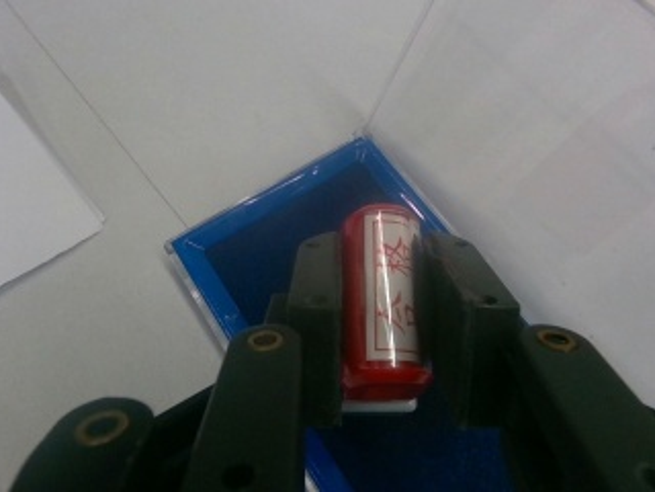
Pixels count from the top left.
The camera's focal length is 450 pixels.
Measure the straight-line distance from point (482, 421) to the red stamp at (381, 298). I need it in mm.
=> 29 mm.
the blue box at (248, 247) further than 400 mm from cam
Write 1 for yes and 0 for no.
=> 0
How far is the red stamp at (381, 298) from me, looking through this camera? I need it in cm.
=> 9 cm.
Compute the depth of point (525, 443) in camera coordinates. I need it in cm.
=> 7 cm.
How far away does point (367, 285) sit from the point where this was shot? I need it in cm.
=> 9 cm.
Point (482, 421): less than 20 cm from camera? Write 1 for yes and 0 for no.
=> 1
